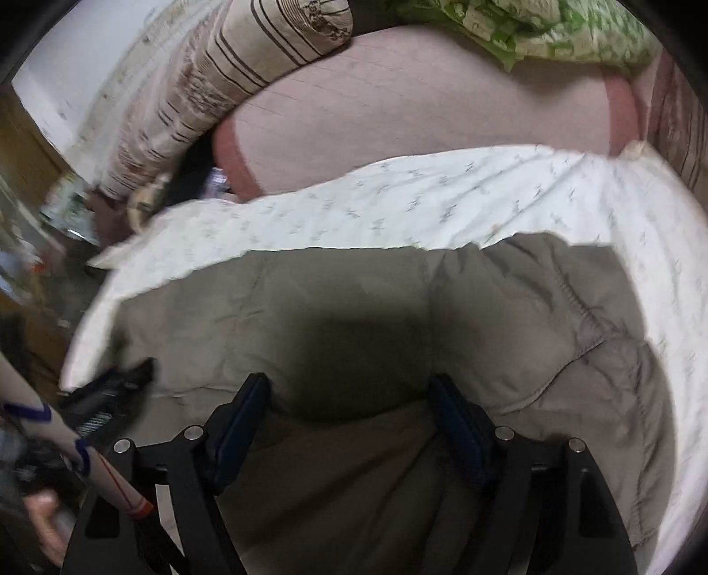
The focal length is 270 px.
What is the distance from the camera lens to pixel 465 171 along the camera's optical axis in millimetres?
280

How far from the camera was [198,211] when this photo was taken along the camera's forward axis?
1.611ft

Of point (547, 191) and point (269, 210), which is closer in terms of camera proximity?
point (547, 191)

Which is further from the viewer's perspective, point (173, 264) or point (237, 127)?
point (173, 264)

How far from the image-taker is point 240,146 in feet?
1.285

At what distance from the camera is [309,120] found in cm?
34.0

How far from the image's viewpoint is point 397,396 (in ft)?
0.365

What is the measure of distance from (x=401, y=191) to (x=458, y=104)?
15.9 cm

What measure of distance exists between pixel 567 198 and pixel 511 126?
0.145 meters

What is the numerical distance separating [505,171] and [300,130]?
0.984 feet

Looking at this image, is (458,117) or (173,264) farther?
(173,264)

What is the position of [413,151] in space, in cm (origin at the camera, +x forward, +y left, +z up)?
(33.6, -9.0, 21.9)

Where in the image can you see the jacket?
[531, 309]

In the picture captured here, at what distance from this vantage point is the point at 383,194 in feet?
1.031

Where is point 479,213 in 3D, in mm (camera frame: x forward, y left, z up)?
(241, -129, 91)

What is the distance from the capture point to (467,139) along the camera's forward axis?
299mm

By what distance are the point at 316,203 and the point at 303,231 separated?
58 mm

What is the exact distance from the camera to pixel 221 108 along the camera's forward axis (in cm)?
35.1
